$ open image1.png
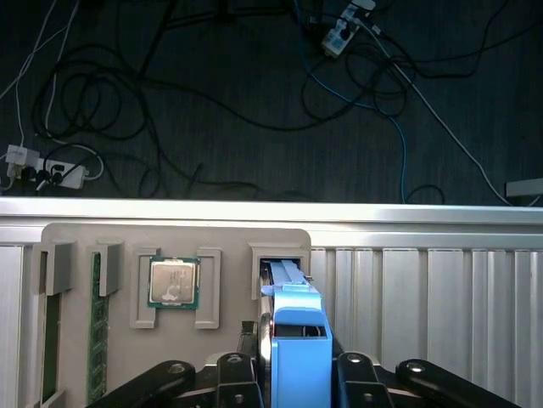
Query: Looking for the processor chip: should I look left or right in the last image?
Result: left
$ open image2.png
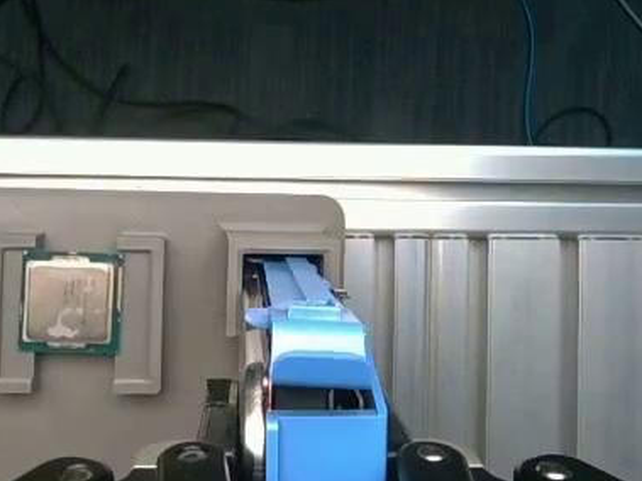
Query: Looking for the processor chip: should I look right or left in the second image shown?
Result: left
